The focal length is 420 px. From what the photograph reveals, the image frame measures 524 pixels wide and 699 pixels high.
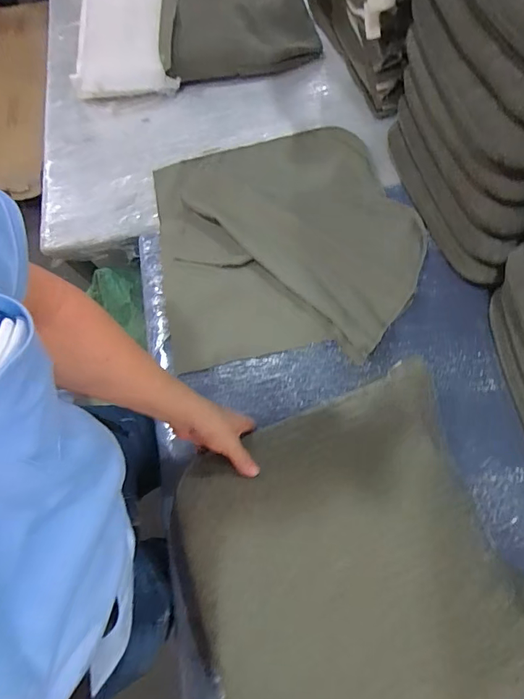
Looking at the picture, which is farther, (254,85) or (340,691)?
(254,85)

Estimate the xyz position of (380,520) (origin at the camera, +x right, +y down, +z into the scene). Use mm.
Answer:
(166, 234, 584)

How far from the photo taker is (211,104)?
99.4 centimetres

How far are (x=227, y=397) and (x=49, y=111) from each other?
85.1 centimetres

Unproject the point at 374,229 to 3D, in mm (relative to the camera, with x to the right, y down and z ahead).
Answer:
(223, -237, 792)

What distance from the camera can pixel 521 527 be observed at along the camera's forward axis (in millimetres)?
623

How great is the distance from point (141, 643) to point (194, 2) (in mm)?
1316

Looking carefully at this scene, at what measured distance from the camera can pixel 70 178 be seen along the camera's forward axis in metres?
0.98

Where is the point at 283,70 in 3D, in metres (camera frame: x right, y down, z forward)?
(0.056, -0.697, 1.006)

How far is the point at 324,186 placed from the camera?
2.785 feet

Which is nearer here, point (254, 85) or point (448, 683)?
point (448, 683)

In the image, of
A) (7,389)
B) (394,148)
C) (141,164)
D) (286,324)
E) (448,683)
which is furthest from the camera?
(141,164)

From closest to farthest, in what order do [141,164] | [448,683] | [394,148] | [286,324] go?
[448,683] → [286,324] → [394,148] → [141,164]

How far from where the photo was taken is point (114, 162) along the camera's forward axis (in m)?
0.96

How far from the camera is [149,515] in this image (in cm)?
87.5

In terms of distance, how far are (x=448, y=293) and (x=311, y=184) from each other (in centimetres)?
35.9

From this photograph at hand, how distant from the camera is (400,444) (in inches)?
24.15

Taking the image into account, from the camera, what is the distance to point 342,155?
884 millimetres

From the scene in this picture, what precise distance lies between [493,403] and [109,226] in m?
0.82

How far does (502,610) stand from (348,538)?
214 millimetres

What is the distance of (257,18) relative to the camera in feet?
3.72

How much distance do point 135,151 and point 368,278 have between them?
607 millimetres

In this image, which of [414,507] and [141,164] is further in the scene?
[141,164]
